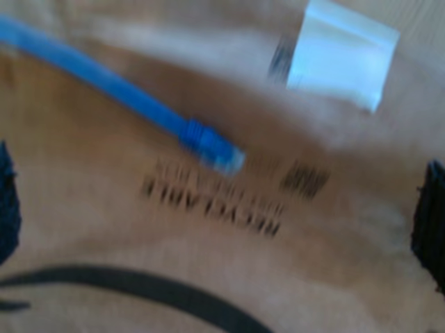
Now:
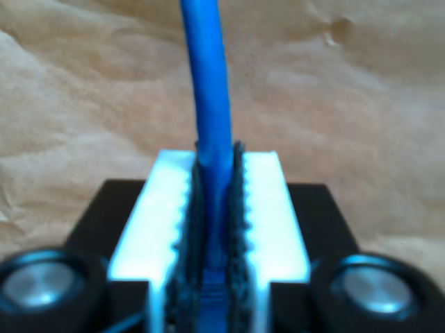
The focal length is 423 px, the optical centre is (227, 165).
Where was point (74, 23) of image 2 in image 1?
out of view
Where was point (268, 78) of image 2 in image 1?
out of view
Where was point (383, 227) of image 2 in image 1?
out of view
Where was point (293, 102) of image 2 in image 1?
out of view
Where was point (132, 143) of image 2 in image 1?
out of view
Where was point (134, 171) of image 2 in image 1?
out of view
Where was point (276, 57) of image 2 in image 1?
out of view
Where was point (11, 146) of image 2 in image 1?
out of view
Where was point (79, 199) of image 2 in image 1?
out of view
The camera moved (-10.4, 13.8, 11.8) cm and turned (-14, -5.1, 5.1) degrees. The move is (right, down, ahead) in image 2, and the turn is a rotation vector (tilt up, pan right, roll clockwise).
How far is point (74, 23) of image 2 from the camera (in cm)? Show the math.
In image 1: out of view, so can't triangulate
Depth by eye: about 23.3 cm
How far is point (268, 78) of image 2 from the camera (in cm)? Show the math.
In image 1: out of view, so can't triangulate
Depth by eye: about 24.7 cm
